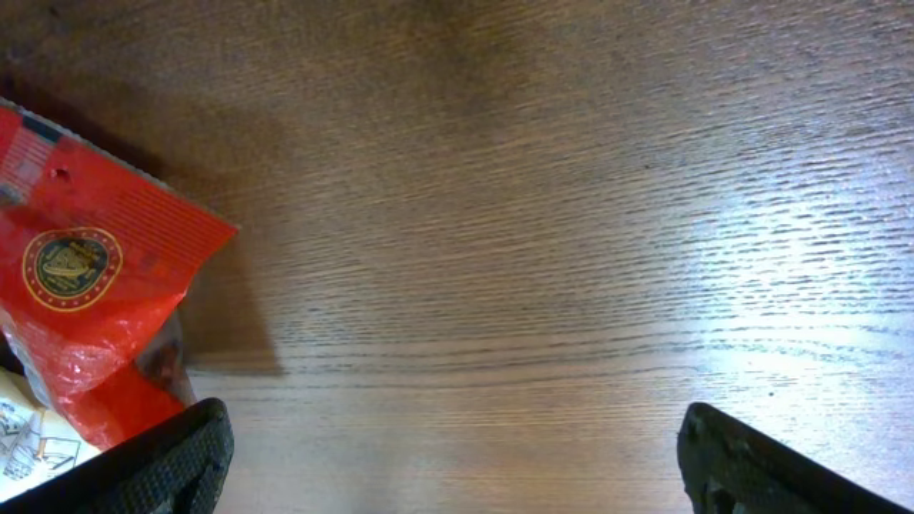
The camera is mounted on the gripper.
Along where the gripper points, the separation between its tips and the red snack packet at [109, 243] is 60 millimeters.
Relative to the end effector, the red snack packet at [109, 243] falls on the left.
